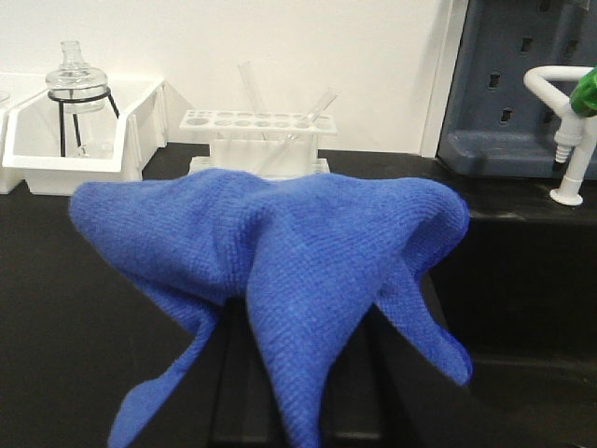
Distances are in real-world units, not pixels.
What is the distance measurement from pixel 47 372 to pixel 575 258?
67.8 cm

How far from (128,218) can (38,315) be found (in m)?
0.415

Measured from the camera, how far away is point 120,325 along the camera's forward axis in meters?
0.450

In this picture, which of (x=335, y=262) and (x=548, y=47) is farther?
(x=548, y=47)

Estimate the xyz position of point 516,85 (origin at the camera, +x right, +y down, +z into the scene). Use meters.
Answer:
(0.349, -0.196, 0.745)

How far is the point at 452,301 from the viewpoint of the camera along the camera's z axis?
71.8cm

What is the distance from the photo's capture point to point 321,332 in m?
0.087

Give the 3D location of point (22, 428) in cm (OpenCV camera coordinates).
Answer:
(-21.0, 16.9, 35.6)

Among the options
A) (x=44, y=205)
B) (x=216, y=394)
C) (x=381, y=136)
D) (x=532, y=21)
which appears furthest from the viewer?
(x=381, y=136)

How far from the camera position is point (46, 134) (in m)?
0.680

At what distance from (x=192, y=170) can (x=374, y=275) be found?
2.102ft

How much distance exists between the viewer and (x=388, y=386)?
3.11 inches

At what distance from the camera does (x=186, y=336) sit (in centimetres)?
43.9

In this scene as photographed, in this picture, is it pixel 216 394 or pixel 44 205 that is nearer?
pixel 216 394

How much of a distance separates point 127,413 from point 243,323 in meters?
0.047

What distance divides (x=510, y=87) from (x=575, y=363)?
0.461m

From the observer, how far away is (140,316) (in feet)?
1.510

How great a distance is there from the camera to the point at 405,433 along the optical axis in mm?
68

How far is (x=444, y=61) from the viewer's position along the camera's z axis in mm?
744

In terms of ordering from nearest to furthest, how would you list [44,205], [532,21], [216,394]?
[216,394], [44,205], [532,21]

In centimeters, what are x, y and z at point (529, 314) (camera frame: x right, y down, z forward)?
(35.9, 16.5, 72.3)

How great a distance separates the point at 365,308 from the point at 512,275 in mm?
673

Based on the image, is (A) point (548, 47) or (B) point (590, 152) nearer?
(B) point (590, 152)
